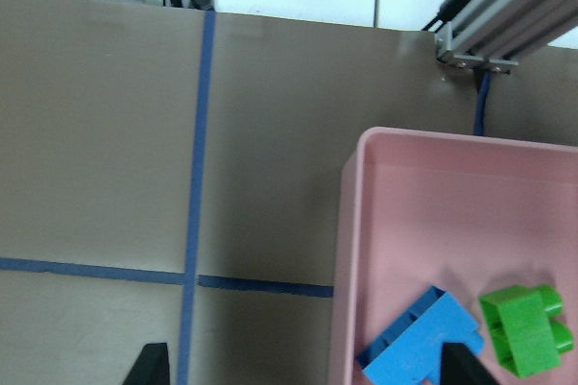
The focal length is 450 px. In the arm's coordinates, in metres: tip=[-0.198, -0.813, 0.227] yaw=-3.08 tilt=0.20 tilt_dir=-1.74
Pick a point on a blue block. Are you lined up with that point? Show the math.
Blue block: pixel (403, 355)
Going straight down, the gripper lands at: (278, 278)
Offset right in the image ≈ 0.096 m
Offset up in the image ≈ -0.059 m
Image right, in the arm's axes = (cos(yaw), sin(yaw)) = (cos(-3.08), sin(-3.08)) = (-0.998, -0.062)
Image up, in the arm's axes = (-sin(yaw), cos(yaw)) = (0.062, -0.998)
Move = offset right × image right + offset up × image up = 0.096 × (-0.998, -0.062) + (-0.059) × (0.062, -0.998) = (-0.099, 0.053) m
Target = tip + move = (-0.198, -0.813) + (-0.099, 0.053) = (-0.297, -0.760) m
Length of the move = √((-0.099)² + 0.053²) = 0.112 m
Lined up (within 0.02 m)? 0.112 ≥ 0.02, so no
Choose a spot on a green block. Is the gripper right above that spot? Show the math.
Green block: pixel (530, 341)
Going straight down, the gripper lands at: (278, 278)
Offset right in the image ≈ 0.196 m
Offset up in the image ≈ -0.050 m
Image right, in the arm's axes = (cos(yaw), sin(yaw)) = (cos(-3.08), sin(-3.08)) = (-0.998, -0.062)
Image up, in the arm's axes = (-sin(yaw), cos(yaw)) = (0.062, -0.998)
Move = offset right × image right + offset up × image up = 0.196 × (-0.998, -0.062) + (-0.050) × (0.062, -0.998) = (-0.199, 0.038) m
Target = tip + move = (-0.198, -0.813) + (-0.199, 0.038) = (-0.397, -0.775) m
Length of the move = √((-0.199)² + 0.038²) = 0.203 m
Lined up (within 0.02 m)? 0.203 ≥ 0.02, so no
